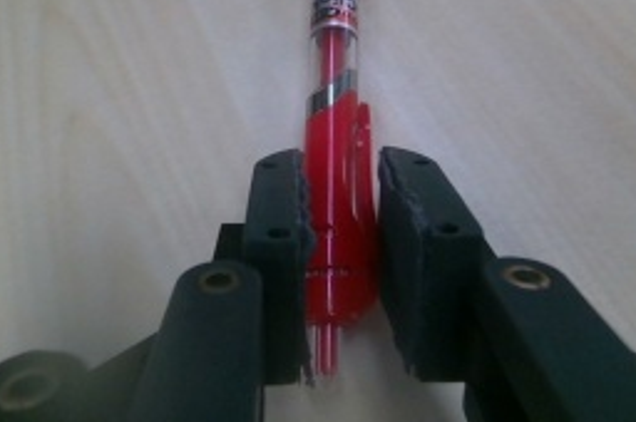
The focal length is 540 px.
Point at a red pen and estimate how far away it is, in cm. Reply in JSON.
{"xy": [341, 269], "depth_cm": 9.1}
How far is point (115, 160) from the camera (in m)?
0.128
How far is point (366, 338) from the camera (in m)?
0.092
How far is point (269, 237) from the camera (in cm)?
7.1
